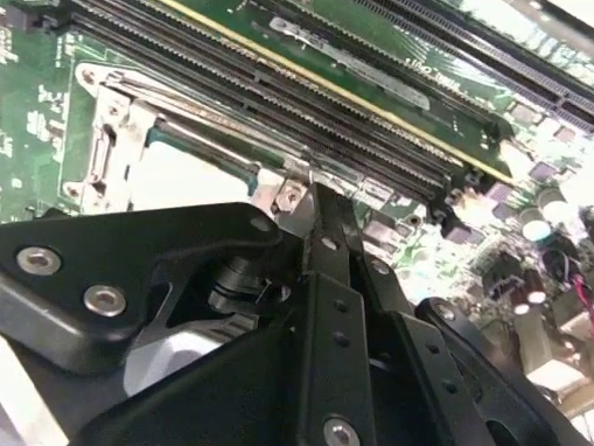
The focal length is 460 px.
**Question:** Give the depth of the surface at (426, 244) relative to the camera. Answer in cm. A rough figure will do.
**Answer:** about 18 cm

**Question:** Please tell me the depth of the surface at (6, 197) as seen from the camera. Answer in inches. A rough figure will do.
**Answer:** about 8 in

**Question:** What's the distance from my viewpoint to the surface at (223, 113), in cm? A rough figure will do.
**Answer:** about 16 cm

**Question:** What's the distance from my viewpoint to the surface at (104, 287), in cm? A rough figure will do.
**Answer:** about 7 cm

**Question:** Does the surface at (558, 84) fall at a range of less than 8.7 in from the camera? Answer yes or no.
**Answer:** yes

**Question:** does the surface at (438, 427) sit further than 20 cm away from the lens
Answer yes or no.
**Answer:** no

